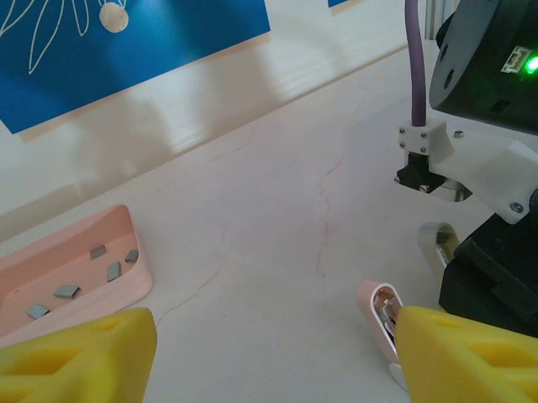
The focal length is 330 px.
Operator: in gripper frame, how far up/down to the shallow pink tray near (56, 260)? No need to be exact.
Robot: The up/down offset of the shallow pink tray near (56, 260) from the tool axis, in the gripper's own frame, is 16 cm down.
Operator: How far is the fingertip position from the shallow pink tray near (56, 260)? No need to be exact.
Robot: Around 40 cm to the shallow pink tray near (56, 260).
